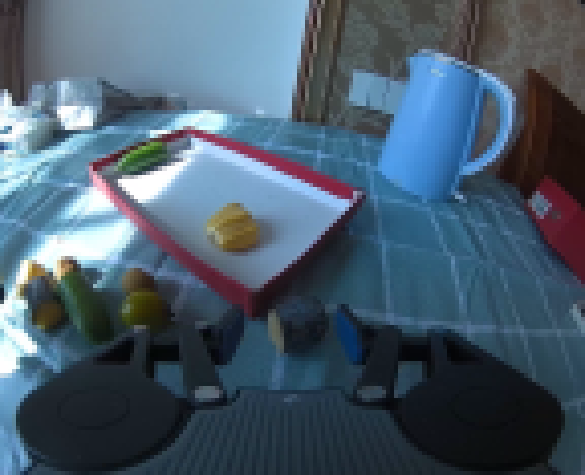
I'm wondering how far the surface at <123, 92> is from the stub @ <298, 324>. 67.5cm.
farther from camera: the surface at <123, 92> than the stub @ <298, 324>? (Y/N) Y.
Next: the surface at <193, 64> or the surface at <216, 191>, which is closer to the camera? The surface at <216, 191>.
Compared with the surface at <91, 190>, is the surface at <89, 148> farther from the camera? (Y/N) Y.
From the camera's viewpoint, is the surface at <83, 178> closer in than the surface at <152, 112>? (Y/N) Y.
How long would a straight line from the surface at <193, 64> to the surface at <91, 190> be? 52.0cm.
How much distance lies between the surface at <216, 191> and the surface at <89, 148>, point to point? 32.5cm.
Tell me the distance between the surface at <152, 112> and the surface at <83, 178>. 33.2cm.
